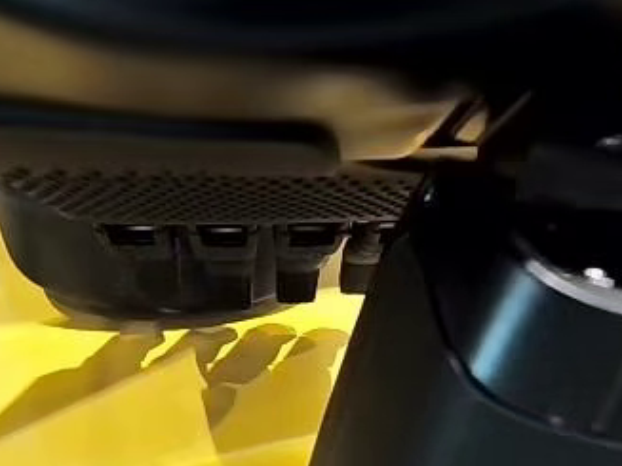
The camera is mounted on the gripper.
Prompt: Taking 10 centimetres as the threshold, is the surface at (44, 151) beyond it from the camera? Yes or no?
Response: No

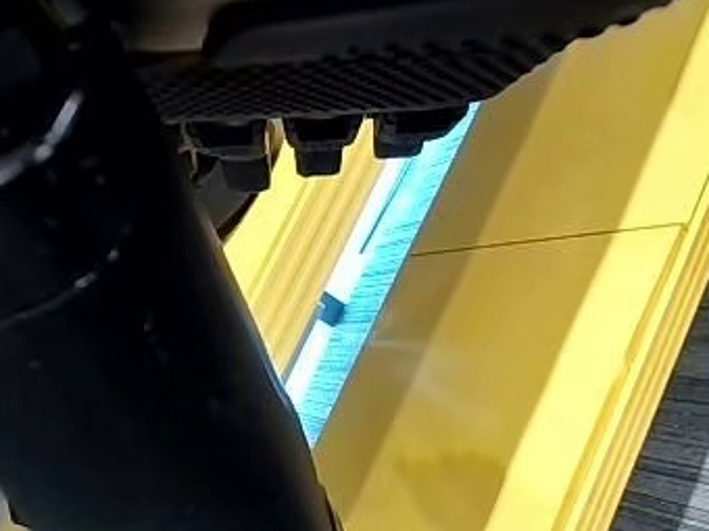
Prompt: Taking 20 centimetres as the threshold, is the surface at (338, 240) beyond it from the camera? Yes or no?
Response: Yes

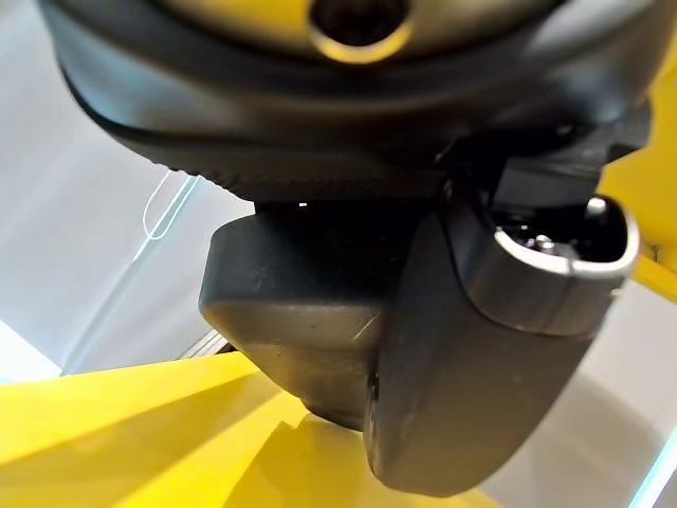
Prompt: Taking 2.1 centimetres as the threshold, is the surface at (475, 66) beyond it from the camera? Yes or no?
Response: Yes

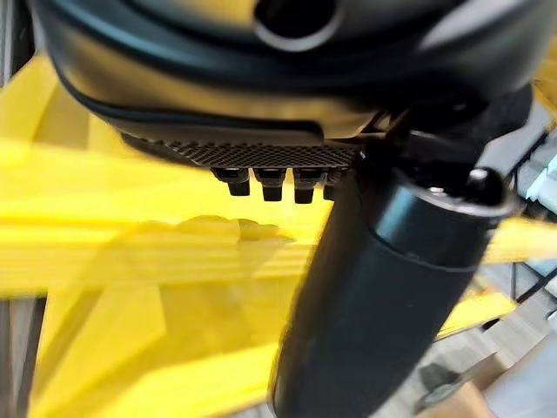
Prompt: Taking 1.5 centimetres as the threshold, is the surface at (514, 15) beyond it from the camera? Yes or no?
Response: Yes

